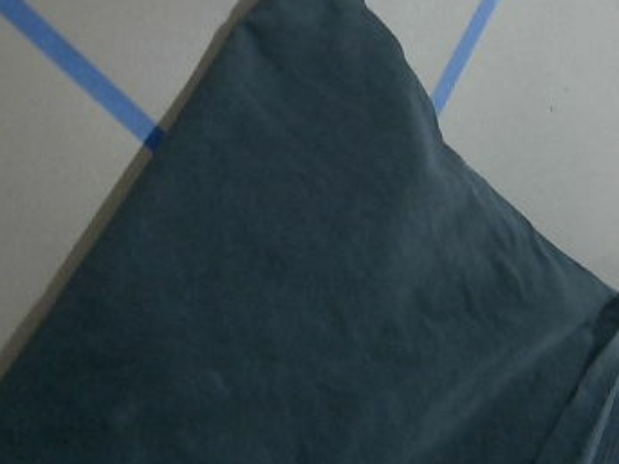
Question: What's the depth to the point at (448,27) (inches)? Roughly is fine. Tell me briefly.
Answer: Measured from the camera, the point at (448,27) is 17 inches away.

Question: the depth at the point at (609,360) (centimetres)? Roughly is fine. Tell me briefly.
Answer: The z-distance from the camera to the point at (609,360) is 48 centimetres.

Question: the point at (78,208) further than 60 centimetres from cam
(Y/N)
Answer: N.

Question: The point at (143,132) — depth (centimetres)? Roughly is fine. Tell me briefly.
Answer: The z-distance from the camera to the point at (143,132) is 33 centimetres.

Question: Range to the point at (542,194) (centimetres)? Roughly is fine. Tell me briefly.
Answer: The distance between the lens and the point at (542,194) is 48 centimetres.

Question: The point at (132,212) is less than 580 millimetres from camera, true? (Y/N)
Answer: Y.

